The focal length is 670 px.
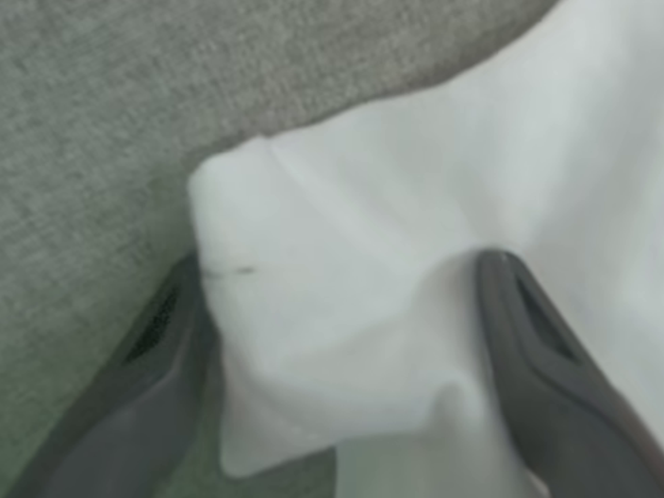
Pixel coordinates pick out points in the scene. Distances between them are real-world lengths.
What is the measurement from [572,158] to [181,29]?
2.24 inches

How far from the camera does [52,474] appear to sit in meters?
0.065

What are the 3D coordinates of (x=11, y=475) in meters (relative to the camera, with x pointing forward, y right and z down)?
(0.089, -0.043, 0.031)

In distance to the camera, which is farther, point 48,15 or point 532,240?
point 532,240

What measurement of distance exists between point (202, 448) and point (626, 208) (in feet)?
0.230

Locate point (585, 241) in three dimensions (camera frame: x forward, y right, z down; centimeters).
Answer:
(9.8, 3.7, -0.1)

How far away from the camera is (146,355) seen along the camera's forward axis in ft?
0.260

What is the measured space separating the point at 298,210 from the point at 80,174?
2.8 cm

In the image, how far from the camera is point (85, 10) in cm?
7.7

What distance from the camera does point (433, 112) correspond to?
88mm

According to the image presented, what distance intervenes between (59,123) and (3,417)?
4.0 cm

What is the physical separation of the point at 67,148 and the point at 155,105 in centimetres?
1.2

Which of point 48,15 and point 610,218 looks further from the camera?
point 610,218

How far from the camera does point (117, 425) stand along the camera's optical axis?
71 millimetres

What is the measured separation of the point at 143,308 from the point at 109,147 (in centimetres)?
2.1

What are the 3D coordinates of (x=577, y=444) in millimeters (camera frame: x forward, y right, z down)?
(73, 27, 21)

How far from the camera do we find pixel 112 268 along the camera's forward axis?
0.278 ft

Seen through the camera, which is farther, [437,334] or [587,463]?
[437,334]

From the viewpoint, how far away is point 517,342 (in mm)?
84

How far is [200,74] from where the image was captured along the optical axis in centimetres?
8.1

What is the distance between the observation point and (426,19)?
0.083 meters
